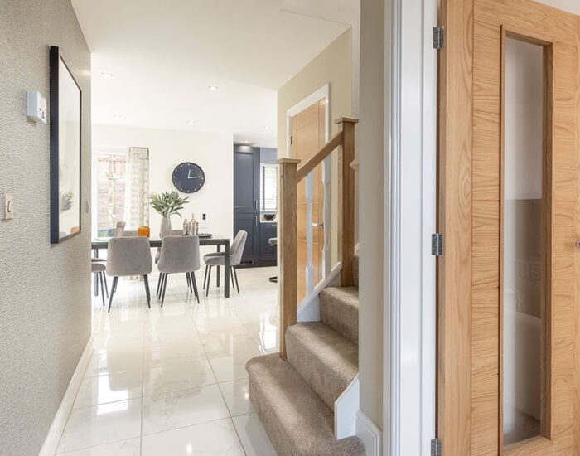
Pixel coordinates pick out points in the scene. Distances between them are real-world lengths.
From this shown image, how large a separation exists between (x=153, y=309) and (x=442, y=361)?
13.2ft

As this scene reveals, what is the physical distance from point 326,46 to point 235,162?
4.67 meters

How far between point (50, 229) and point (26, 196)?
0.44m

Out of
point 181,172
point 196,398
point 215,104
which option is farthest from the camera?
point 181,172

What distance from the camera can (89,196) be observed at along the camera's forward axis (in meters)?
3.21

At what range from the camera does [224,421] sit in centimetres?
211

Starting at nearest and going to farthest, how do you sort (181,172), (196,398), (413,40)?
(413,40) < (196,398) < (181,172)

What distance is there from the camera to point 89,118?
10.7 feet

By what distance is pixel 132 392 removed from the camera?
2.47 meters

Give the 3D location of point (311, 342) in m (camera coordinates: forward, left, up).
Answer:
(2.12, -0.12, -0.66)

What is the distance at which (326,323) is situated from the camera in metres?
2.44

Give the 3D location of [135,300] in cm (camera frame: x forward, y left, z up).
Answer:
(509, 216, -101)

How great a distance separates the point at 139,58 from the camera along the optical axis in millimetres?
3670

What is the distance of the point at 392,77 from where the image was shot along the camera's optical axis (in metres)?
1.36

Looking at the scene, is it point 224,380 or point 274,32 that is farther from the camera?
point 274,32

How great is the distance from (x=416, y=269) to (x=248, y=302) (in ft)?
12.6

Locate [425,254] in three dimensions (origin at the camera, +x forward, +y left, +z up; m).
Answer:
(1.38, -0.51, -0.10)

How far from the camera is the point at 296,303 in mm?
2398

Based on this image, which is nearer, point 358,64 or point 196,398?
point 196,398

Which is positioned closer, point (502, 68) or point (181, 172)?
point (502, 68)

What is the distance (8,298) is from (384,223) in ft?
4.68

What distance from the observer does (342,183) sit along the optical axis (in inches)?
107

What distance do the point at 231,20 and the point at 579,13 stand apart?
7.53 ft
